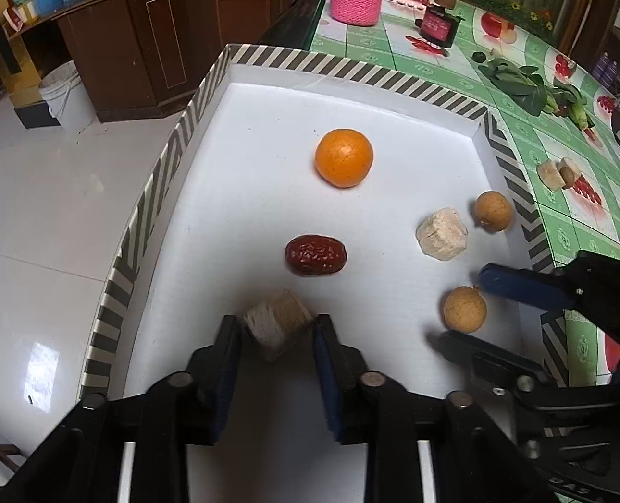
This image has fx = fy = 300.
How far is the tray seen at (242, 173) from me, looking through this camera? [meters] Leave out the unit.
0.166
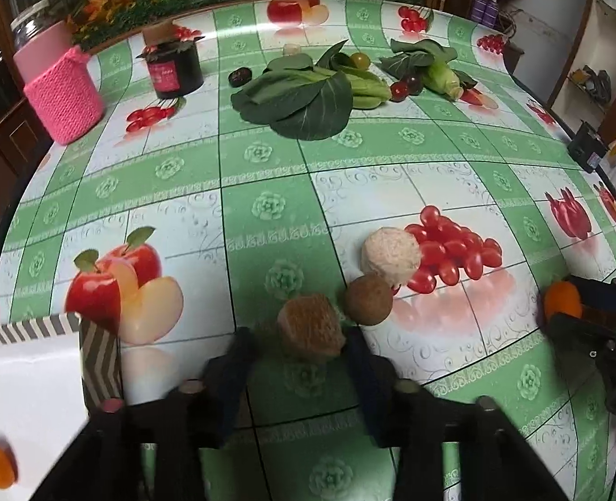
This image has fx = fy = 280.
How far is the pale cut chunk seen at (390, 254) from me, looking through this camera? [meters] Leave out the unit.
0.128
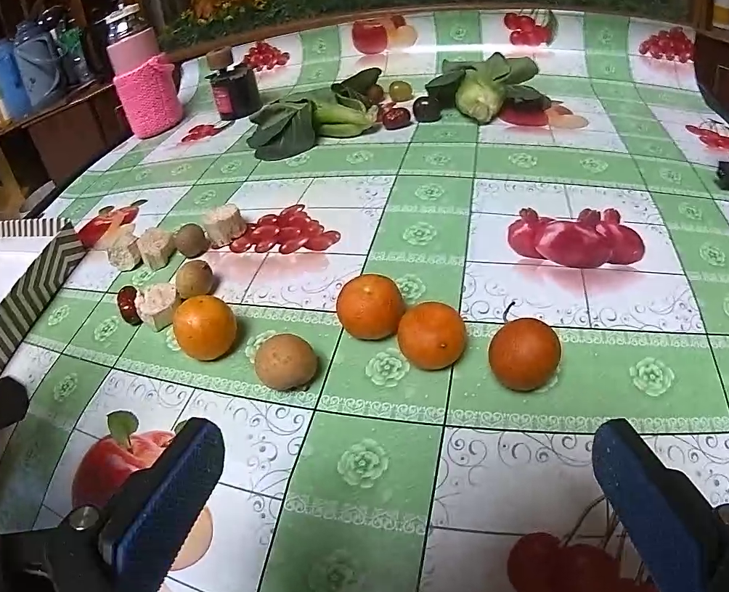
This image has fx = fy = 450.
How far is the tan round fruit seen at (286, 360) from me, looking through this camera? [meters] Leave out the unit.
0.196
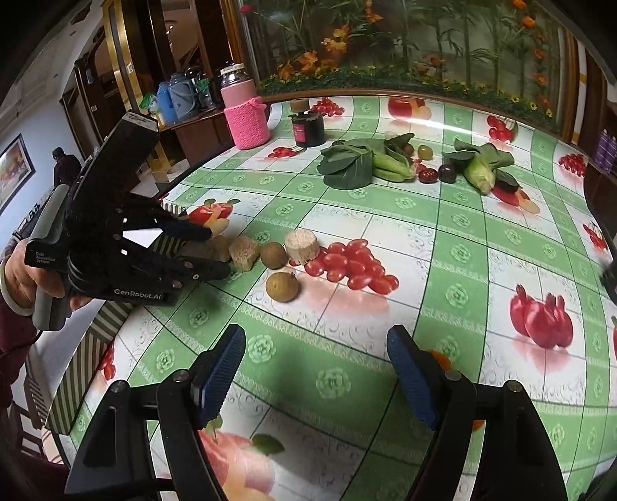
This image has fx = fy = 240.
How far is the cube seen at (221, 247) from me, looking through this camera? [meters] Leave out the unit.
0.216
